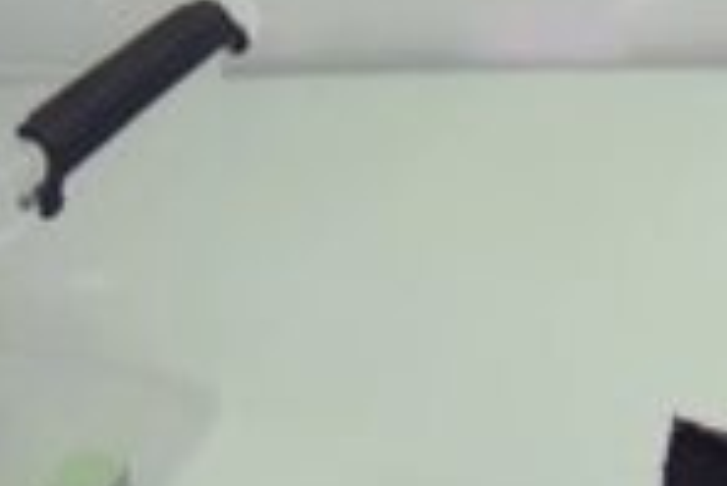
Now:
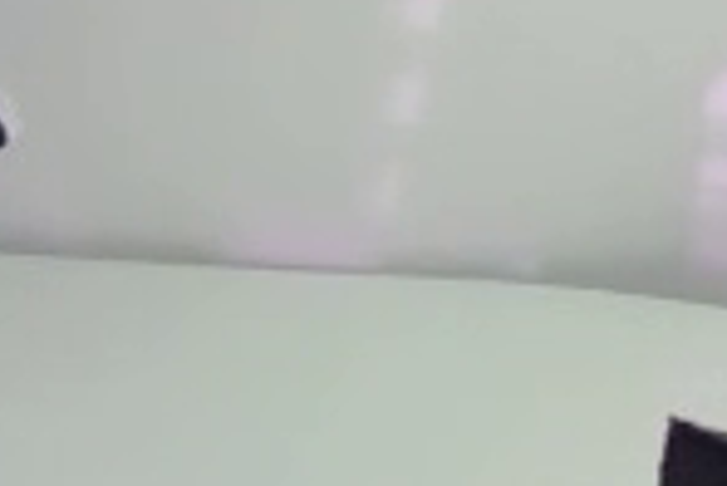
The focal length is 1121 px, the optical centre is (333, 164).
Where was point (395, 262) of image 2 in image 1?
[644, 53]
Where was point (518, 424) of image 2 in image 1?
out of view
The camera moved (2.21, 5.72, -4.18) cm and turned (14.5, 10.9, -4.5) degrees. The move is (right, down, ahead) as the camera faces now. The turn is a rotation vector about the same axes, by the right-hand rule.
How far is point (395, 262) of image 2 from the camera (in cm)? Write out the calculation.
Same point in image 1: (644, 53)
Lens distortion: too large to triangulate
Estimated depth ~ 82.4 cm
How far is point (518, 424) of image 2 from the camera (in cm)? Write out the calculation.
Same point in image 1: out of view, so can't triangulate
Estimated depth ~ 56.9 cm
